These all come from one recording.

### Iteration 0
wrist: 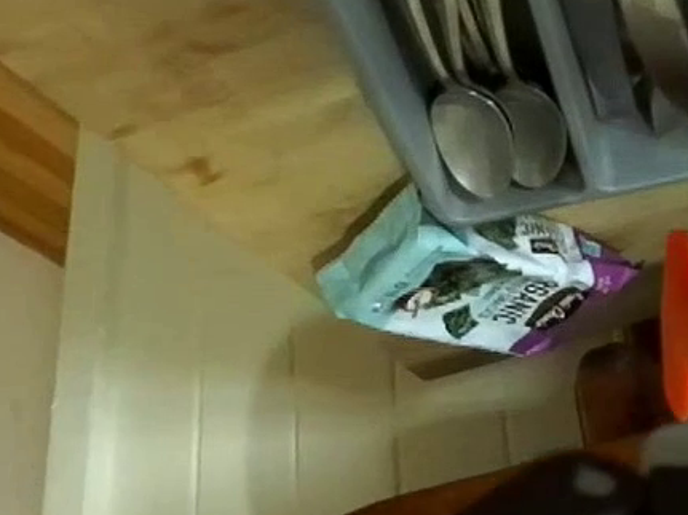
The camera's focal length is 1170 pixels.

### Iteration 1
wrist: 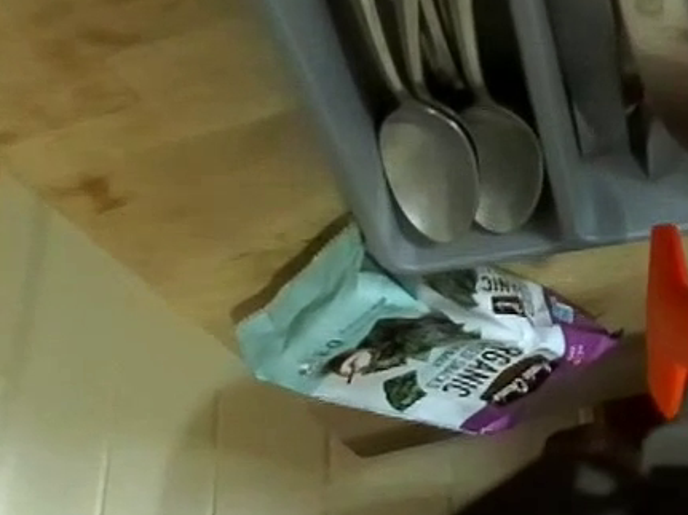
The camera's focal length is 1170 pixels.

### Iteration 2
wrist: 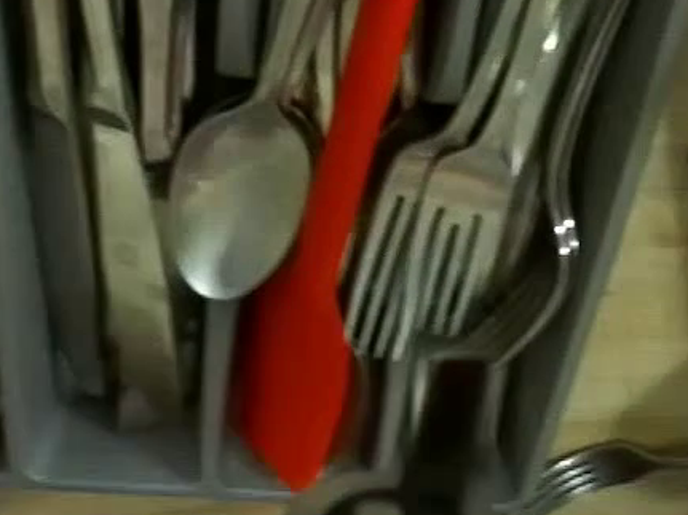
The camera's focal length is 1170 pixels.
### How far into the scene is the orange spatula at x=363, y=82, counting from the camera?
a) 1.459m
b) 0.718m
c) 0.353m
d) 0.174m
c) 0.353m

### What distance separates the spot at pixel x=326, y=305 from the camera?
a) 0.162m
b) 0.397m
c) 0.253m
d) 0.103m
b) 0.397m

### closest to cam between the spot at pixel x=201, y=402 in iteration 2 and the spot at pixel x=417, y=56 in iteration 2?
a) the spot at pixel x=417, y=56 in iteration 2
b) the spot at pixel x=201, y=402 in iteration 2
a) the spot at pixel x=417, y=56 in iteration 2

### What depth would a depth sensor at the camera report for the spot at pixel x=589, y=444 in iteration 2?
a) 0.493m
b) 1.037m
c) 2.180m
a) 0.493m

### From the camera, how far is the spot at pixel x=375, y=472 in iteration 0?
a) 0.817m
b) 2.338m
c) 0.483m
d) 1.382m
a) 0.817m

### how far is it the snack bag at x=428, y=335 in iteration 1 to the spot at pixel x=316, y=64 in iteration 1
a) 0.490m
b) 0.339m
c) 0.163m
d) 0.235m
c) 0.163m

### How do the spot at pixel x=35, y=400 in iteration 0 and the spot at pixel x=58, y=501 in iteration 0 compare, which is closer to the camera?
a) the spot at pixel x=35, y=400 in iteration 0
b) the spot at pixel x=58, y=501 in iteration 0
b) the spot at pixel x=58, y=501 in iteration 0

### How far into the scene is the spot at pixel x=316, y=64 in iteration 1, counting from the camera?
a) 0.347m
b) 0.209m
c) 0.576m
a) 0.347m

